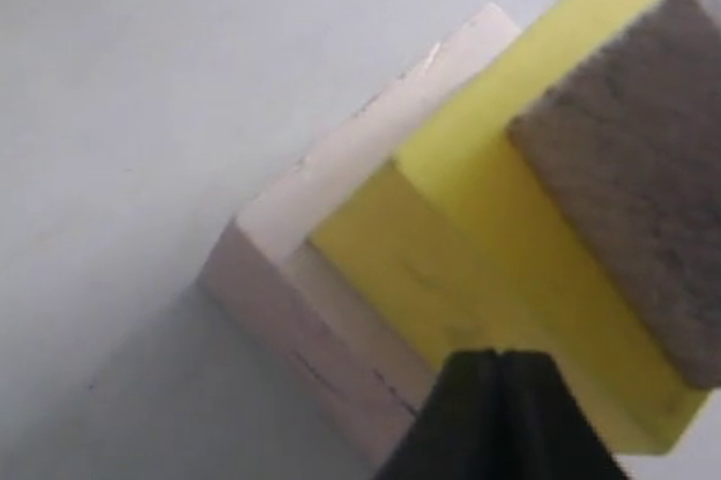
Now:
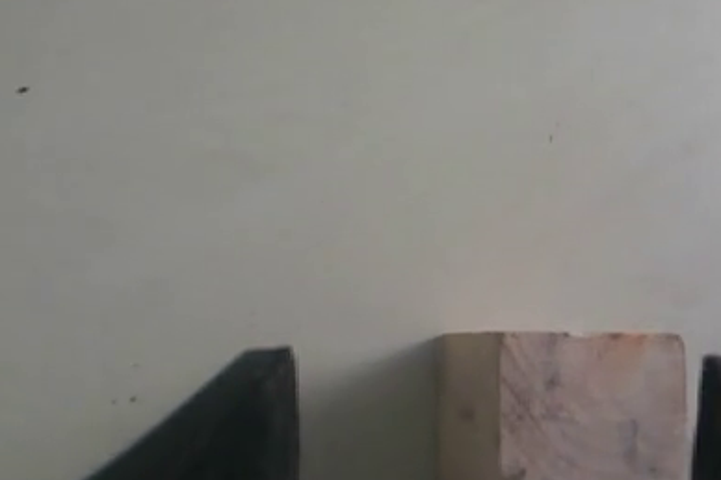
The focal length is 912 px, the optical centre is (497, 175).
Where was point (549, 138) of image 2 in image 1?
out of view
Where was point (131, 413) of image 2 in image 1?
out of view
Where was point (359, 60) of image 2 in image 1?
out of view
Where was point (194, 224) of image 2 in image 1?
out of view
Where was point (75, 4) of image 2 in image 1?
out of view
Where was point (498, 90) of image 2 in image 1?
out of view
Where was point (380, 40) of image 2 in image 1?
out of view
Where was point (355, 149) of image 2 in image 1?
out of view
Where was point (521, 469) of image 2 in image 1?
out of view
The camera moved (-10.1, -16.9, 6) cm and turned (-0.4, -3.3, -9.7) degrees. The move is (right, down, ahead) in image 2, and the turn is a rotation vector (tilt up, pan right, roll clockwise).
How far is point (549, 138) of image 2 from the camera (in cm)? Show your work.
Same point in image 1: out of view, so can't triangulate
Estimated depth ≈ 22.5 cm
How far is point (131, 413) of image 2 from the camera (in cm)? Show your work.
Same point in image 1: out of view, so can't triangulate
Estimated depth ≈ 18.0 cm
